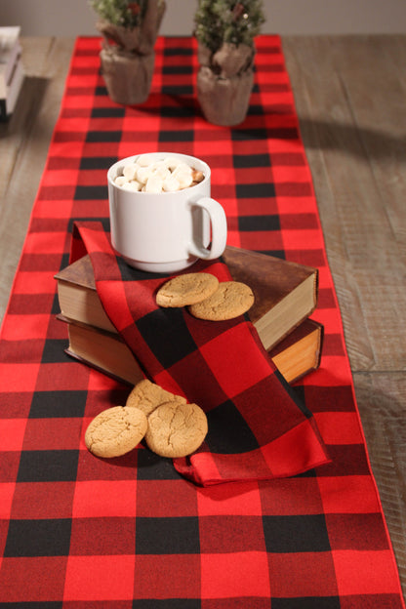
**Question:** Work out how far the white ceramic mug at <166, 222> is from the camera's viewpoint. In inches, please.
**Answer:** 34 in.

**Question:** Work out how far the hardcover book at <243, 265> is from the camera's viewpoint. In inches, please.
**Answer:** 36 in.

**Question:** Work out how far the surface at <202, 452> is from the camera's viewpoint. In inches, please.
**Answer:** 33 in.

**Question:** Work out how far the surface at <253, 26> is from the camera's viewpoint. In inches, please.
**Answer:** 52 in.

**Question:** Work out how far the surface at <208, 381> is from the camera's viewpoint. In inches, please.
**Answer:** 34 in.

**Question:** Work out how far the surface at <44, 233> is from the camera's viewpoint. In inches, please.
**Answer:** 46 in.

